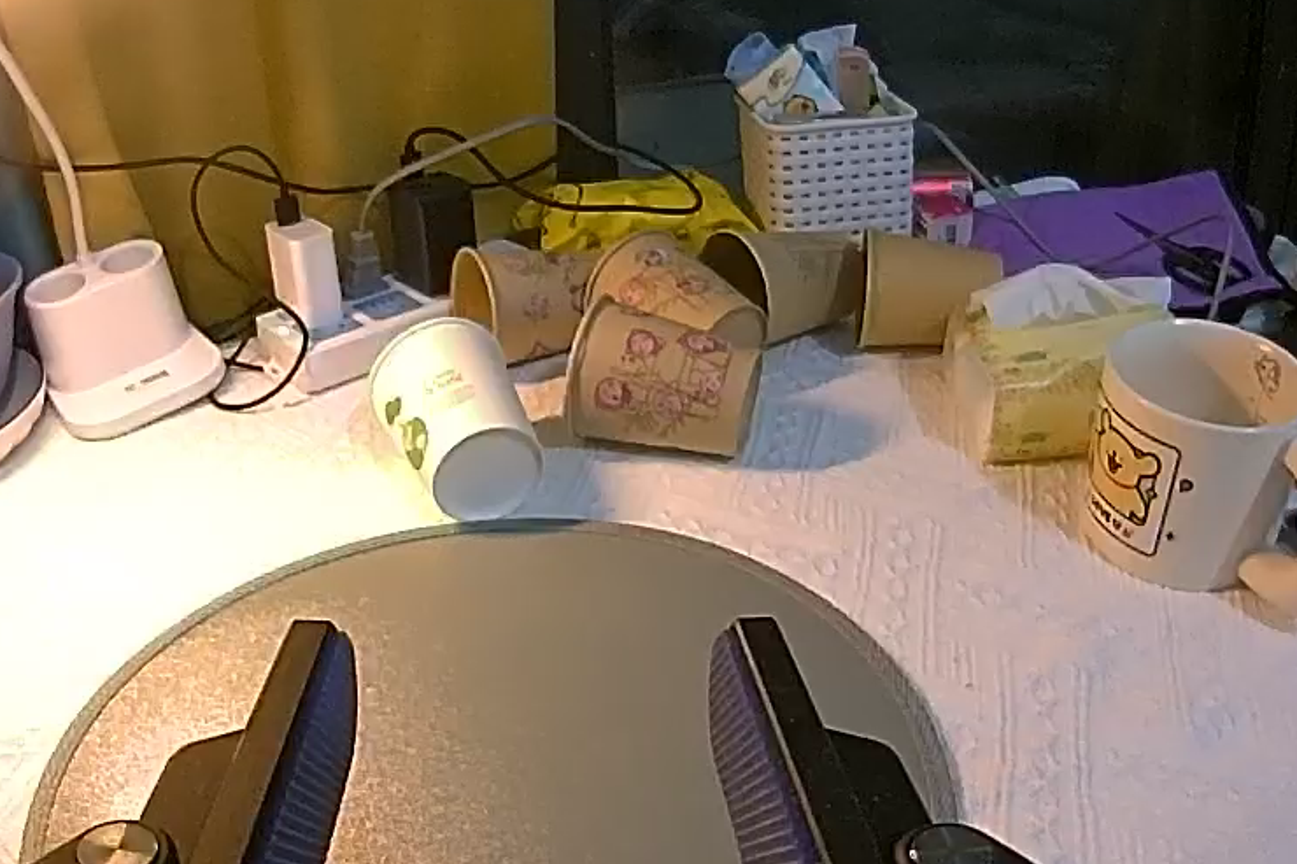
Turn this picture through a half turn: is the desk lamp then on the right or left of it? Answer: Right
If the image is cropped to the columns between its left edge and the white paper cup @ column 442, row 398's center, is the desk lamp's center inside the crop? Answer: Yes
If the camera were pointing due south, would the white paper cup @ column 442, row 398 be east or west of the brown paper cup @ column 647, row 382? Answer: East
